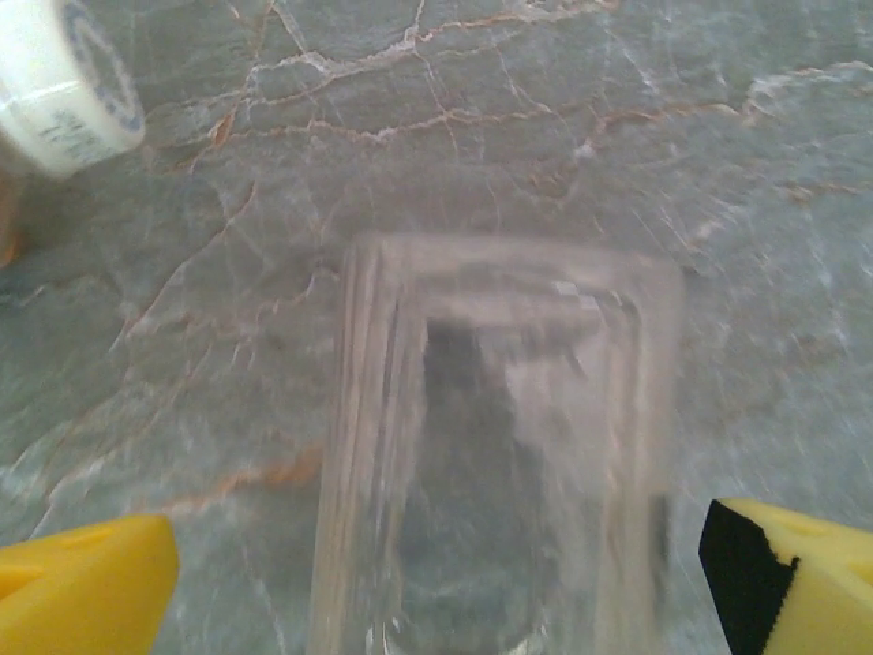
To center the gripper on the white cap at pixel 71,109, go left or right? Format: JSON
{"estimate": "left"}
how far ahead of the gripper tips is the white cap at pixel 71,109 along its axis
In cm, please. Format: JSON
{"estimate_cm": 3.2}
